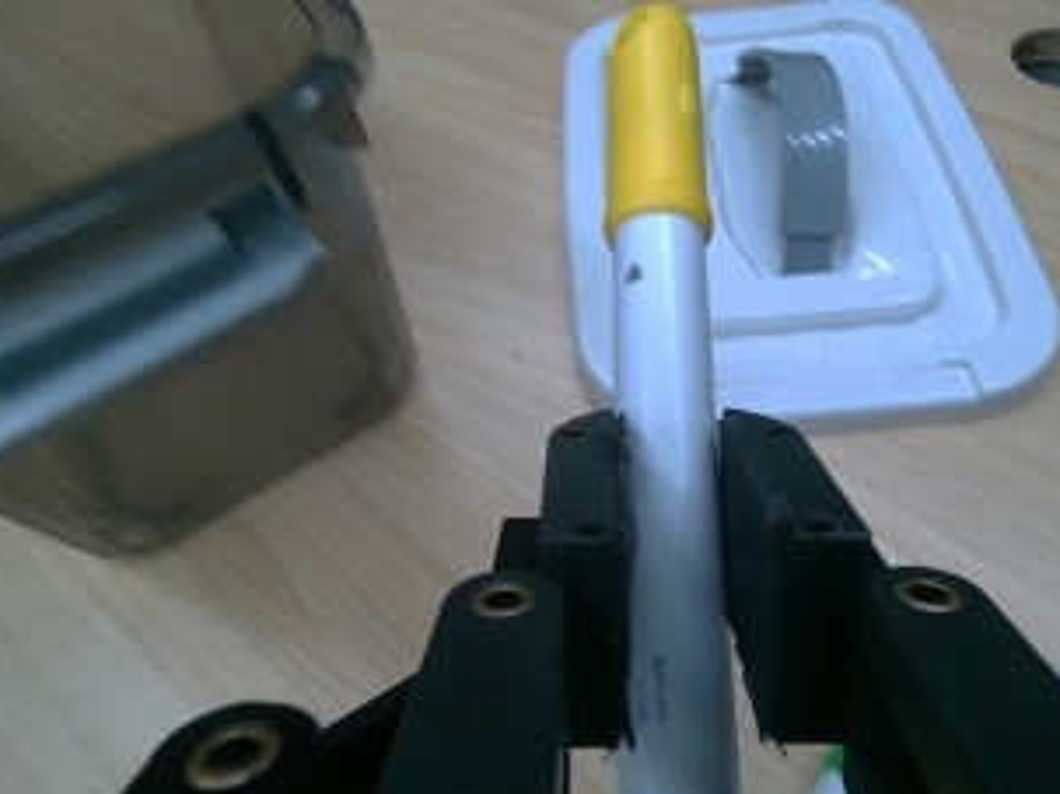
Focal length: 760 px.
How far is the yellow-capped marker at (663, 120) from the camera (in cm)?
14.2
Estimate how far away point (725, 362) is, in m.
0.263
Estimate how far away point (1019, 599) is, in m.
0.219
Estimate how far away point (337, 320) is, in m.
0.214
